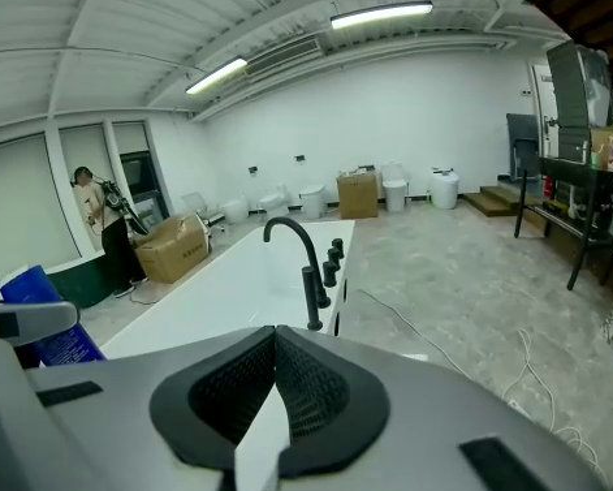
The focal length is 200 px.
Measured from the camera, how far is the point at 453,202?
2.645 meters

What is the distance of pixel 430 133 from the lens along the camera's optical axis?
2.681 metres

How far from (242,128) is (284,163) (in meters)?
1.239

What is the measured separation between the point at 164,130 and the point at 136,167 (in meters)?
0.946

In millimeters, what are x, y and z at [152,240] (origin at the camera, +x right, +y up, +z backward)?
(-1948, 47, -2066)

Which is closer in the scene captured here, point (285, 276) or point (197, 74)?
point (285, 276)

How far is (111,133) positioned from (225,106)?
86.70 inches

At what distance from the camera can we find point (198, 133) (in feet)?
11.996

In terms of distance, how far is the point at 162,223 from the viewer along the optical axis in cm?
222.7

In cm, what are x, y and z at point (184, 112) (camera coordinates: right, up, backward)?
(-261.0, 291.4, -325.7)

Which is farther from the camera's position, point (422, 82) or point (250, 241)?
point (422, 82)

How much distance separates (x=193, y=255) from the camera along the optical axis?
88.00 inches

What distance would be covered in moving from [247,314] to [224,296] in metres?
0.215

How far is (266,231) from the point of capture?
616 mm

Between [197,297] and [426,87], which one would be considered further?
[426,87]

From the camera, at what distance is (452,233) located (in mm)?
1994

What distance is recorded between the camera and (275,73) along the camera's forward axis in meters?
2.585

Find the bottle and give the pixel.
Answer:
[31,288]
